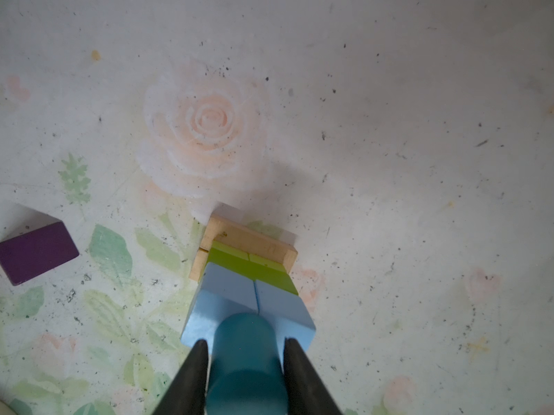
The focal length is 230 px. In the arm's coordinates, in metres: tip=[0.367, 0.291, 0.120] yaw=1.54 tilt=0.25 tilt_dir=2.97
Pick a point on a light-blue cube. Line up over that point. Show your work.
Light-blue cube: at (225, 297)
Going straight down, the gripper lands at: (243, 353)
Error right in the picture ≈ -0.007 m
Error up in the picture ≈ 0.014 m
Picture right, in the arm's axes = (cos(yaw), sin(yaw)) = (cos(1.54), sin(1.54)) = (0.031, 1.000)
Picture up, in the arm's axes = (-sin(yaw), cos(yaw)) = (-1.000, 0.031)
Move = error right × picture right + error up × picture up = -0.007 × (0.031, 1.000) + 0.014 × (-1.000, 0.031) = (-0.014, -0.007) m
New position = tip + move = (0.367, 0.291) + (-0.014, -0.007) = (0.353, 0.284) m
Distance to move = √((-0.014)² + (-0.007)²) = 0.016 m
Lined up before the move (within 0.02 m)? 0.016 < 0.02, so yes
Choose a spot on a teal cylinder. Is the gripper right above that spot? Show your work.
Teal cylinder: at (246, 381)
Going straight down, the gripper lands at: (243, 353)
Error right in the picture ≈ 0.001 m
Error up in the picture ≈ 0.004 m
Picture right, in the arm's axes = (cos(yaw), sin(yaw)) = (cos(1.54), sin(1.54)) = (0.031, 1.000)
Picture up, in the arm's axes = (-sin(yaw), cos(yaw)) = (-1.000, 0.031)
Move = error right × picture right + error up × picture up = 0.001 × (0.031, 1.000) + 0.004 × (-1.000, 0.031) = (-0.004, 0.001) m
New position = tip + move = (0.367, 0.291) + (-0.004, 0.001) = (0.363, 0.292) m
Distance to move = √((-0.004)² + 0.001²) = 0.004 m
Lined up (within 0.02 m)? 0.004 < 0.02, so yes
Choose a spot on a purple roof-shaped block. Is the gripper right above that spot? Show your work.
Purple roof-shaped block: at (36, 251)
Going straight down, the gripper lands at: (243, 353)
Error right in the picture ≈ -0.148 m
Error up in the picture ≈ 0.013 m
Picture right, in the arm's axes = (cos(yaw), sin(yaw)) = (cos(1.54), sin(1.54)) = (0.031, 1.000)
Picture up, in the arm's axes = (-sin(yaw), cos(yaw)) = (-1.000, 0.031)
Move = error right × picture right + error up × picture up = -0.148 × (0.031, 1.000) + 0.013 × (-1.000, 0.031) = (-0.018, -0.148) m
New position = tip + move = (0.367, 0.291) + (-0.018, -0.148) = (0.349, 0.143) m
Distance to move = √((-0.018)² + (-0.148)²) = 0.149 m
Lined up (within 0.02 m)? 0.149 ≥ 0.02, so no
